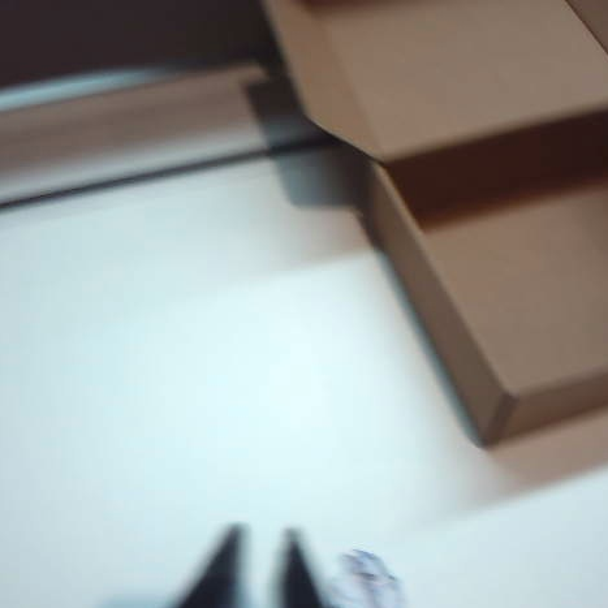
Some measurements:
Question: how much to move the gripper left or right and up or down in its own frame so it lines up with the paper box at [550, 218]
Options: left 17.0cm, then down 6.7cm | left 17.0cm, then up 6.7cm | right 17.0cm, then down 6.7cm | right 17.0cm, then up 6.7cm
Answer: right 17.0cm, then down 6.7cm

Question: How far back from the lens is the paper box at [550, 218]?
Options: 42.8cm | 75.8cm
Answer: 42.8cm

